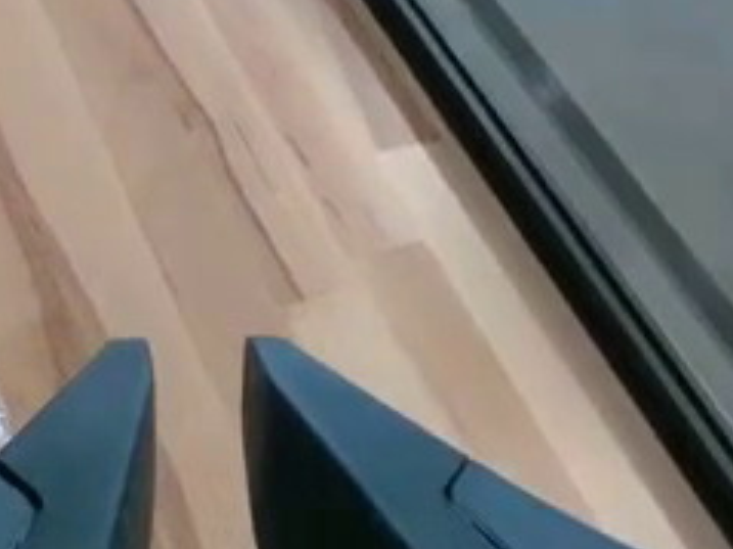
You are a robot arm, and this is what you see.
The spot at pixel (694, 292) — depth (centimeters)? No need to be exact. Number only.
187

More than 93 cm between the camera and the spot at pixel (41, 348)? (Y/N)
N

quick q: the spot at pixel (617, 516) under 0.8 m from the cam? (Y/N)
Y

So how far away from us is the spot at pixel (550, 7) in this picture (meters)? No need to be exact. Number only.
2.19

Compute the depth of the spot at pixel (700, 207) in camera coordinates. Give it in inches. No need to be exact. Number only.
79

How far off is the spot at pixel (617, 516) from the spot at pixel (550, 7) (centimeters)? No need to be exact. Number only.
189

